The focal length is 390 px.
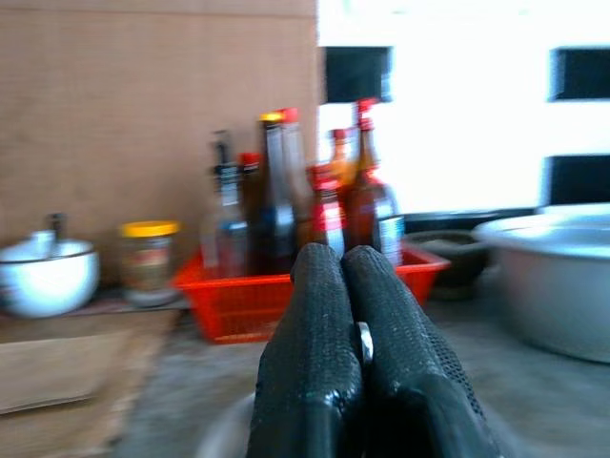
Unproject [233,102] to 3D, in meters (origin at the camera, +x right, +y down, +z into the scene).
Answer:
(-0.112, -0.188, 0.600)

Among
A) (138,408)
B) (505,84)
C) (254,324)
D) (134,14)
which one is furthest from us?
(505,84)

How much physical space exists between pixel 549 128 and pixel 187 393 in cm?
72.8

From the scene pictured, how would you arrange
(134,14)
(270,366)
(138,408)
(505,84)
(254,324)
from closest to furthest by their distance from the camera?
(270,366) → (138,408) → (254,324) → (134,14) → (505,84)

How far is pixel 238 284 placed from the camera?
40.3 centimetres

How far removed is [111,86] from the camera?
577mm

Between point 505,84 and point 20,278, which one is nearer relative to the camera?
point 20,278

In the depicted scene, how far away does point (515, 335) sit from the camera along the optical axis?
0.431 metres

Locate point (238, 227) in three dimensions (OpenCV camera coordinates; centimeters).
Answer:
(-7.5, 0.4, 43.9)

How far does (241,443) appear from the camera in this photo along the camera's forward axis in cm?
23.7

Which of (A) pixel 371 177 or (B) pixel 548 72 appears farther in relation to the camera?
(B) pixel 548 72

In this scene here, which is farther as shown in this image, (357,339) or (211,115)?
(211,115)

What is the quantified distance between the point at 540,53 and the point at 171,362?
0.761 m

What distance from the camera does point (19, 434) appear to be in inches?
11.19

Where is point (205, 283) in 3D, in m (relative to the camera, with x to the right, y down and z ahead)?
(-0.103, 0.062, 0.401)

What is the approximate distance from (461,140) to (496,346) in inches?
15.64

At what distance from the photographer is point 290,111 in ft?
1.730

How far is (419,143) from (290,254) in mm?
348

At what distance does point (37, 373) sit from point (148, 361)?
0.098 metres

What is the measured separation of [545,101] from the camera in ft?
2.263

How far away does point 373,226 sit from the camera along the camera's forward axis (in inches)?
18.01

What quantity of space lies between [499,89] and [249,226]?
52.3cm

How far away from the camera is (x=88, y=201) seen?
0.595 meters
